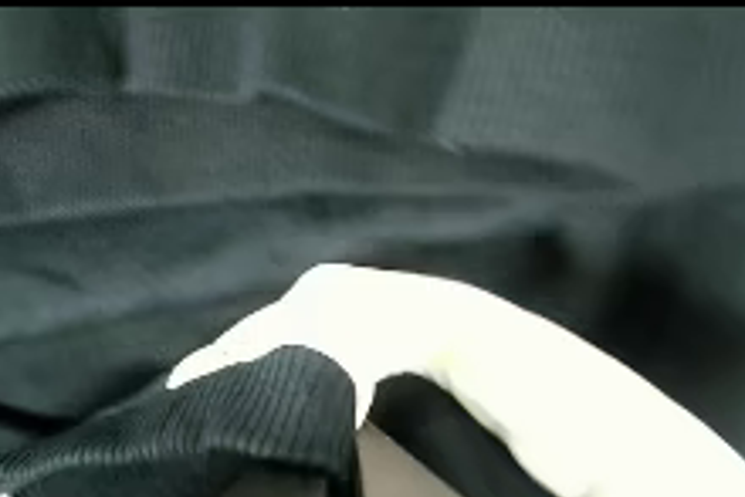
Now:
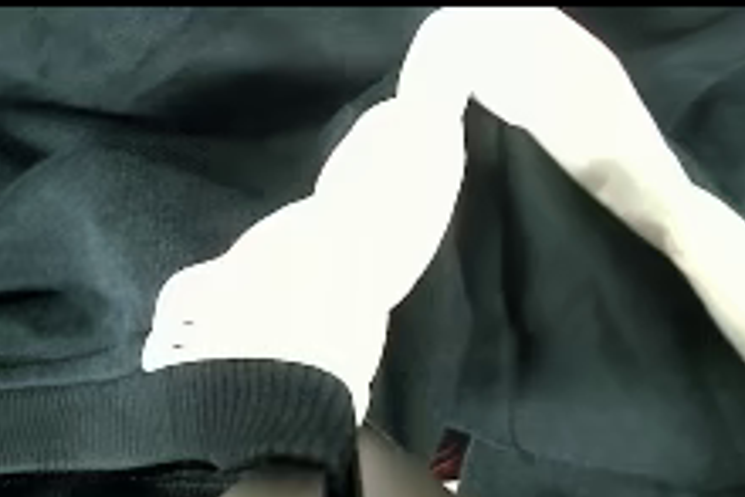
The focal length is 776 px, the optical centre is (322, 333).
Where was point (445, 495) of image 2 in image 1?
on the gripper
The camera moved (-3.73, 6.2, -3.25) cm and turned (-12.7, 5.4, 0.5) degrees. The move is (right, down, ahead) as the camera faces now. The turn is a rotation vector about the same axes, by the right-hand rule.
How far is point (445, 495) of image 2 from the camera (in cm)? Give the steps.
In image 1: it moves with the camera, so can't triangulate
Depth ≈ 12.6 cm
